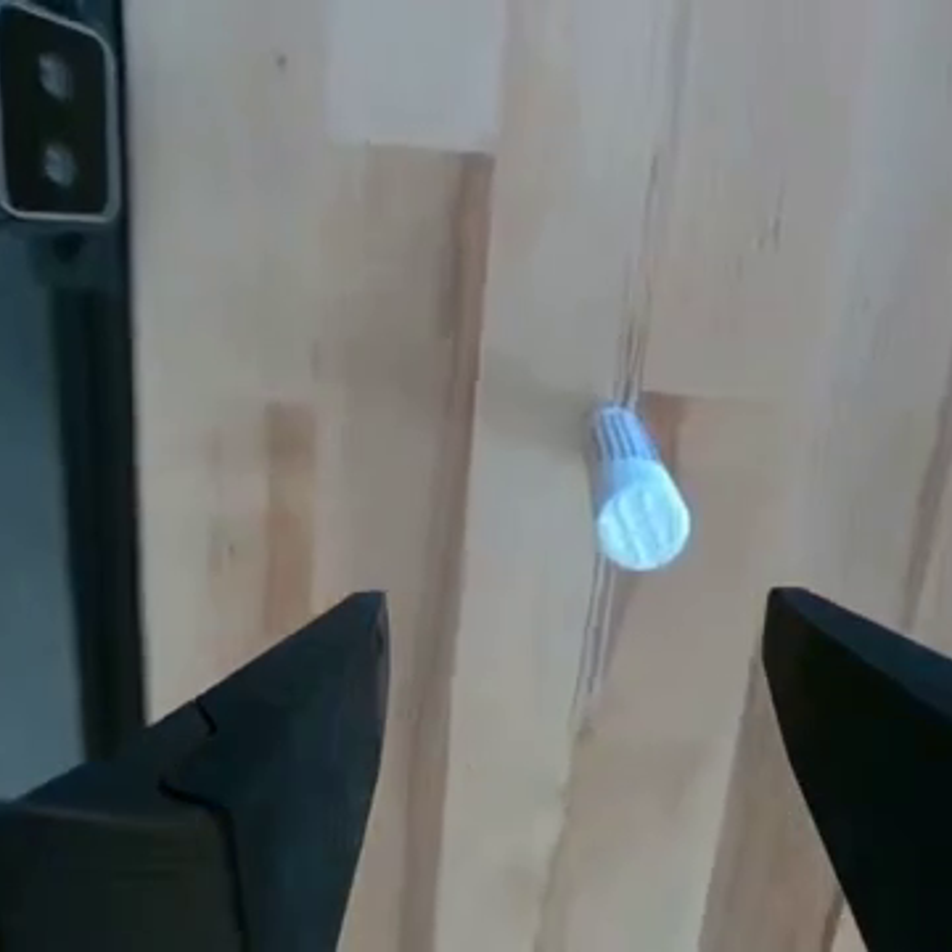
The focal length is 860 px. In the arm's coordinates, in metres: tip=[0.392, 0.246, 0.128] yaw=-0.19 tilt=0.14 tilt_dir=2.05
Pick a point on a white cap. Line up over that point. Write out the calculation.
White cap: at (641, 516)
Where the gripper would land: (591, 485)
Offset right in the picture ≈ 0.010 m
Offset up in the picture ≈ -0.003 m
Picture right, in the arm's axes = (cos(yaw), sin(yaw)) = (cos(-0.19), sin(-0.19)) = (0.982, -0.189)
Picture up, in the arm's axes = (-sin(yaw), cos(yaw)) = (0.189, 0.982)
Move = offset right * picture right + offset up * picture up = 0.010 * (0.982, -0.189) + (-0.003) * (0.189, 0.982) = (0.009, -0.005) m
Target = tip + move = (0.392, 0.246) + (0.009, -0.005) = (0.401, 0.241) m
Length of the move = sqrt(0.009^2 + (-0.005)^2) = 0.010 m
Lined up already (within 0.02 m)? 0.010 < 0.02, so yes
